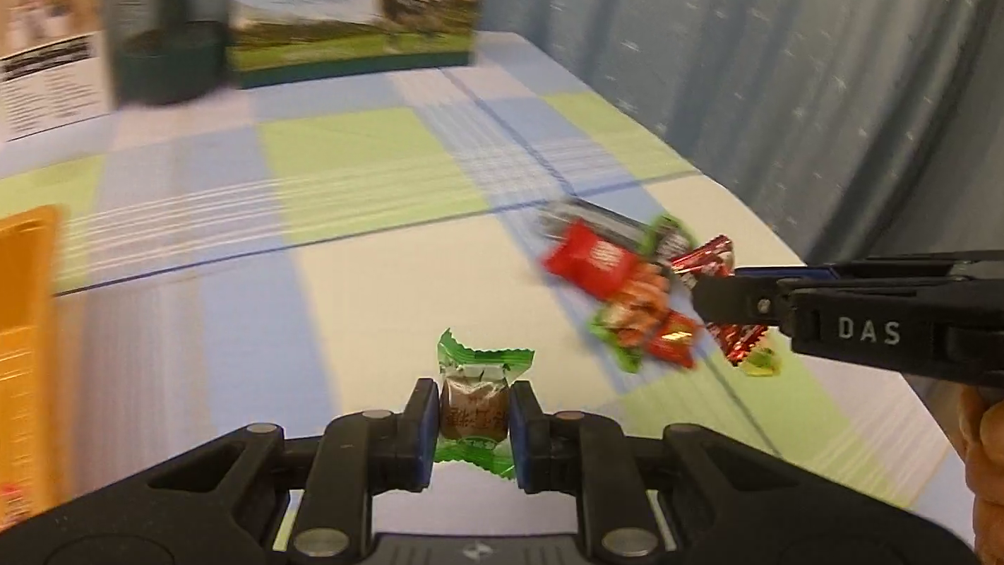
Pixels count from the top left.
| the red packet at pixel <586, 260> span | 0.047 m |
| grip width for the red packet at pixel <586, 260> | 0.034 m |
